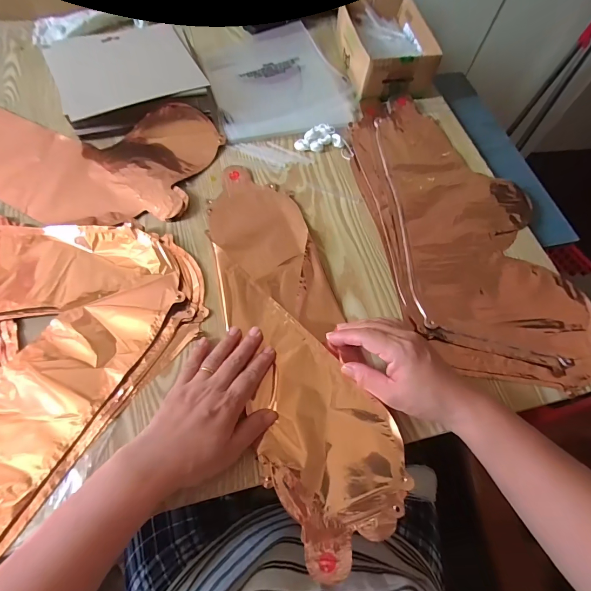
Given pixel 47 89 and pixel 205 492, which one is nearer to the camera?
pixel 205 492

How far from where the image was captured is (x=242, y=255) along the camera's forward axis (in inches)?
16.50

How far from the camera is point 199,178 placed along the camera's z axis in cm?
47.8

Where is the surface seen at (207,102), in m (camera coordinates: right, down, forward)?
(-0.135, -0.295, 0.516)

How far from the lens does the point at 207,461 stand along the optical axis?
281mm

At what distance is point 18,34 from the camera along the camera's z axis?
60.5 cm

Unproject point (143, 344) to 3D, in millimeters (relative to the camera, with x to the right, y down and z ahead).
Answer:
(-164, 53, 363)

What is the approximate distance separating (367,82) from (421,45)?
0.141 metres

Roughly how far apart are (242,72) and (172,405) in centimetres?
56.2

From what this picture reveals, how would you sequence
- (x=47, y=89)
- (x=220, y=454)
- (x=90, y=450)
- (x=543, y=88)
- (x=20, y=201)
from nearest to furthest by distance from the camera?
(x=220, y=454) < (x=90, y=450) < (x=20, y=201) < (x=47, y=89) < (x=543, y=88)

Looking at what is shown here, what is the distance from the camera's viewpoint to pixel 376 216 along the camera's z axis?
0.466 meters

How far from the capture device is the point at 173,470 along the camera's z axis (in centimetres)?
26.8

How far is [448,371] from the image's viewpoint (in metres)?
0.311

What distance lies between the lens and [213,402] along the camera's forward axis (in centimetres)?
30.6

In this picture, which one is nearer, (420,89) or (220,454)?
(220,454)

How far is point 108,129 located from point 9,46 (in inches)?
12.22

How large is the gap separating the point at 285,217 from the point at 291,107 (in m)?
0.232

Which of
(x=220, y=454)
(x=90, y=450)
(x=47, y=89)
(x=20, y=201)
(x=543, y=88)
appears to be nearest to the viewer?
(x=220, y=454)

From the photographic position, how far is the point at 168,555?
0.435 meters

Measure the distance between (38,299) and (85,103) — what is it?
0.289 metres

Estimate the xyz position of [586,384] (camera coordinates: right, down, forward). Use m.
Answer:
(0.324, 0.099, 0.375)

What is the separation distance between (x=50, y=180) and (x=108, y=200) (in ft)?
0.316

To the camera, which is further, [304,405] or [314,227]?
[314,227]
